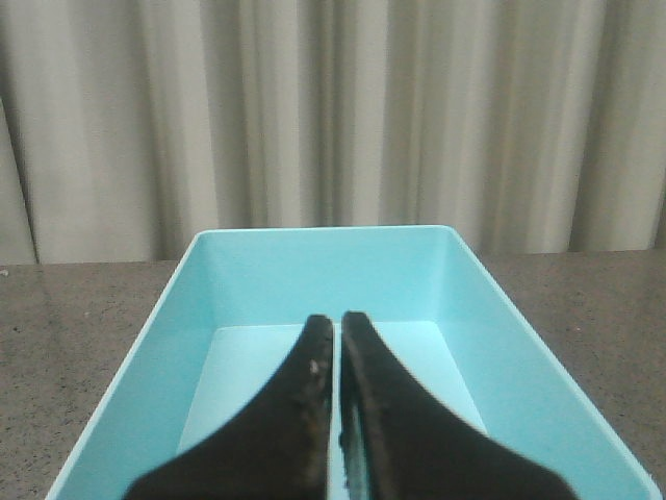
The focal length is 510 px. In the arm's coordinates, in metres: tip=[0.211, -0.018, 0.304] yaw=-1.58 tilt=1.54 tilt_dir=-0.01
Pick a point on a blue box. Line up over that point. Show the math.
Blue box: at (244, 289)
Going straight down, the gripper lands: below the image
Error right in the image ≈ -0.071 m
Error up in the image ≈ 0.340 m
Image right, in the arm's axes = (cos(yaw), sin(yaw)) = (cos(-1.58), sin(-1.58)) = (-0.009, -1.000)
Image up, in the arm's axes = (-sin(yaw), cos(yaw)) = (1.000, -0.009)
Move = error right × image right + error up × image up = -0.071 × (-0.009, -1.000) + 0.340 × (1.000, -0.009) = (0.341, 0.068) m
Target = tip + move = (0.211, -0.018) + (0.341, 0.068) = (0.552, 0.050) m
Length of the move = √(0.341² + 0.068²) = 0.348 m
Already lined up (within 0.02 m)? 0.348 ≥ 0.02, so no
